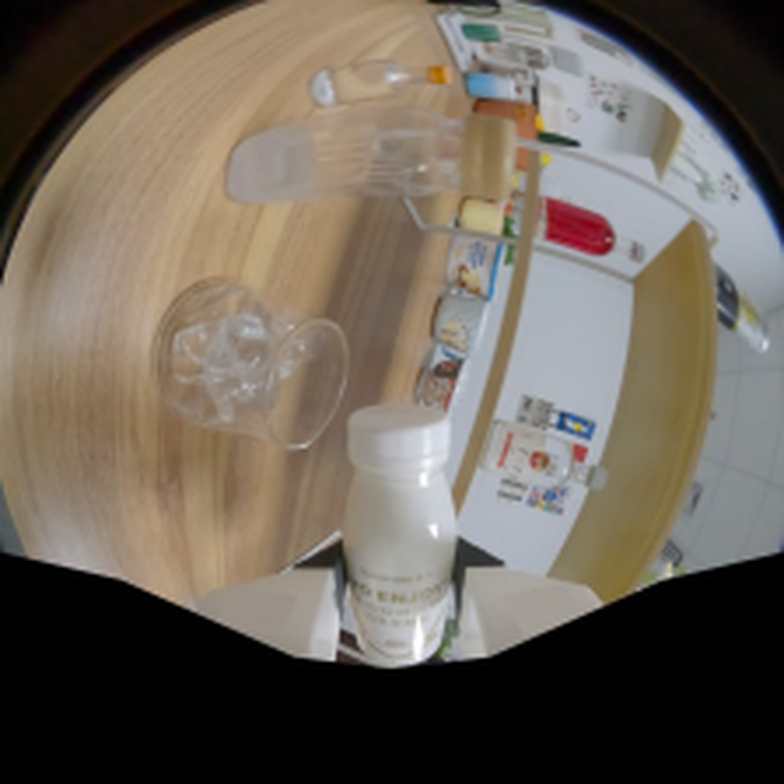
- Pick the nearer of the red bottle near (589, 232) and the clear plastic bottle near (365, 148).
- It's the clear plastic bottle.
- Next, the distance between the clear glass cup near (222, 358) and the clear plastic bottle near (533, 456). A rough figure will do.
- I'd say 19cm.
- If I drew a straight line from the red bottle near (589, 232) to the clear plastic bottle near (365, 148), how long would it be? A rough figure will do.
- About 18cm.
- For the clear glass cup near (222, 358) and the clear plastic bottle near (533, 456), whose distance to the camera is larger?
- It would be the clear plastic bottle.
